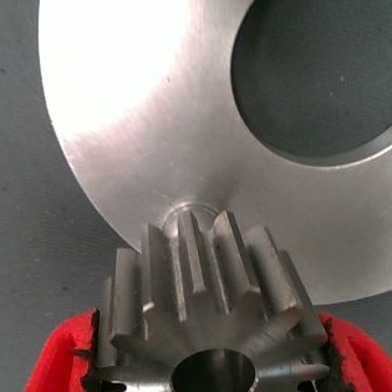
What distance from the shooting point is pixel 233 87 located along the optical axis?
125mm

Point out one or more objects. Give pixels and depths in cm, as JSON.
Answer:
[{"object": "round metal plate", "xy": [128, 131], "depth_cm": 12.2}, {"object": "smaller gear", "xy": [206, 337], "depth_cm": 8.0}]

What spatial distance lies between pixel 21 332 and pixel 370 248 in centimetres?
11.2

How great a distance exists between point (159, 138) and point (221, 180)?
0.78 inches

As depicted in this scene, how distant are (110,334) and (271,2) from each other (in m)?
0.087

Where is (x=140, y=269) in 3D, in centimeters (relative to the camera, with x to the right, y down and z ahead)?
(-1.0, 1.4, 9.0)

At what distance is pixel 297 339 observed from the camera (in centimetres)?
8.2

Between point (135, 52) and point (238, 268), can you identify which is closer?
point (238, 268)

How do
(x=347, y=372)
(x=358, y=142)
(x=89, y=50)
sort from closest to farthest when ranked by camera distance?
(x=347, y=372) < (x=89, y=50) < (x=358, y=142)

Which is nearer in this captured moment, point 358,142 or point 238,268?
point 238,268

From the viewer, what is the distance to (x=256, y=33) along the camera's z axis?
123 mm

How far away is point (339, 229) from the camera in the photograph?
140 millimetres

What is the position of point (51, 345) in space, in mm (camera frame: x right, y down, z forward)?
(-24, 25, 79)

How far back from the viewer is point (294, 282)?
86mm

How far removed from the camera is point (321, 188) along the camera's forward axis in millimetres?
134

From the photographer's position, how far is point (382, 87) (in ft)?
0.432

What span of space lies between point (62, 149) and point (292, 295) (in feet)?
0.235

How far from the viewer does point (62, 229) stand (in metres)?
0.140
